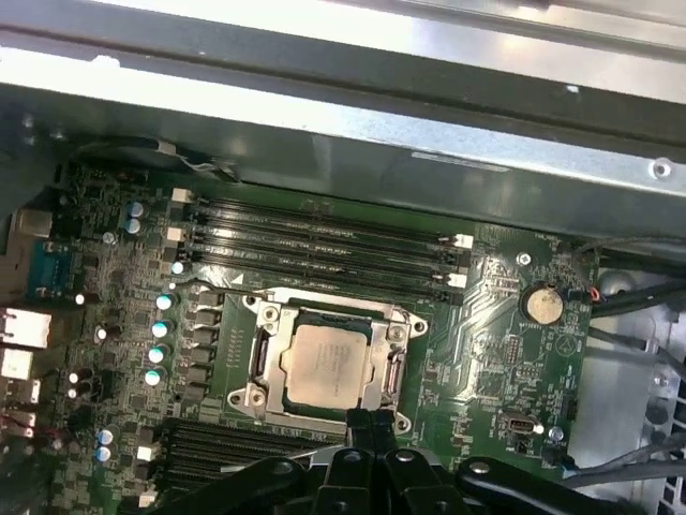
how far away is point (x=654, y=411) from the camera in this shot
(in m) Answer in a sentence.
I'd estimate 0.253 m.
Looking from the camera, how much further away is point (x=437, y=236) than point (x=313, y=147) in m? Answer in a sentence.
The gap is 0.083 m.
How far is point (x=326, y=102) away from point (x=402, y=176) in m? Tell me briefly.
approx 0.085 m
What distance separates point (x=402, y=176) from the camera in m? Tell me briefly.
Roughly 0.167 m.
